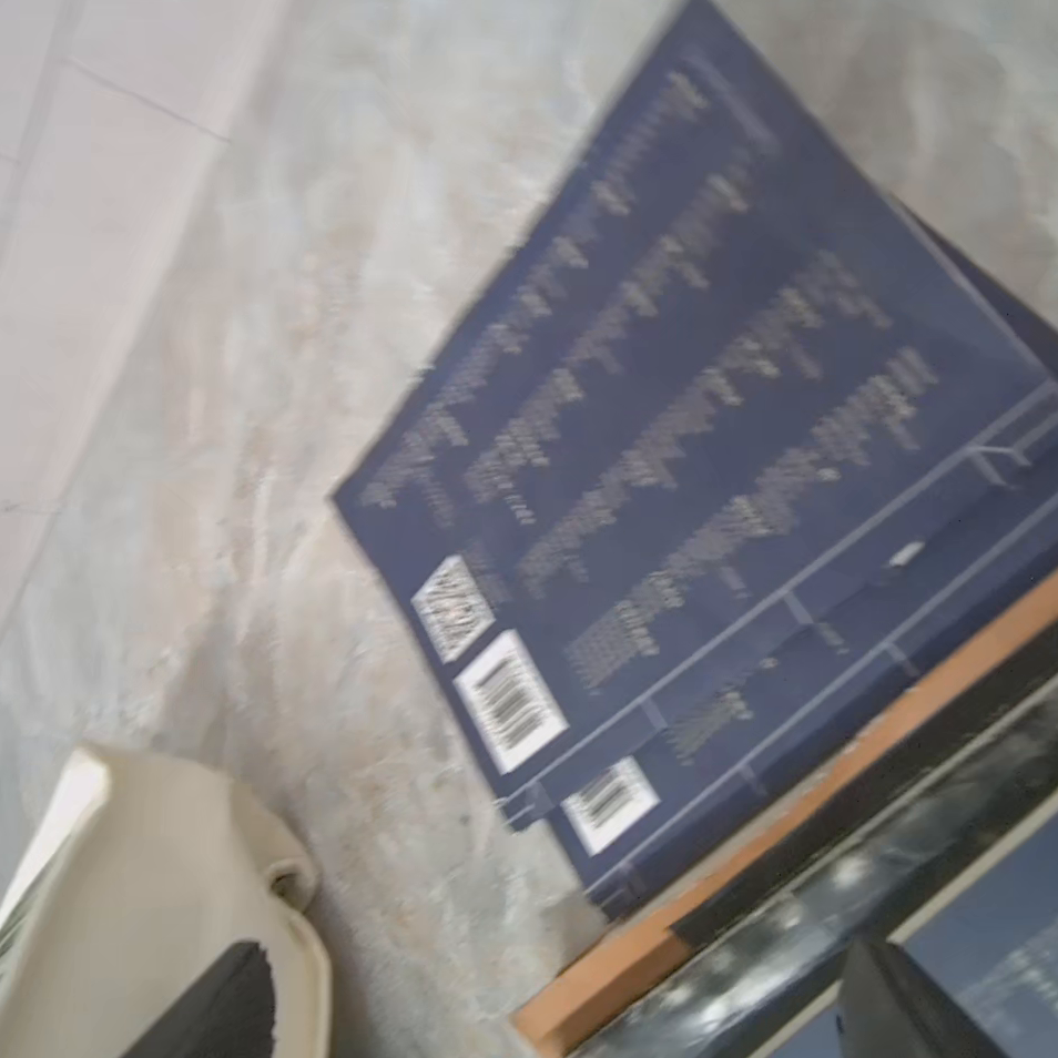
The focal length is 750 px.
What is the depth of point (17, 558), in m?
0.591
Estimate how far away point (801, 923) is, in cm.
17.5
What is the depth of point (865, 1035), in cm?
8.7
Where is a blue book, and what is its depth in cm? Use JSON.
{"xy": [724, 389], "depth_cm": 20.0}
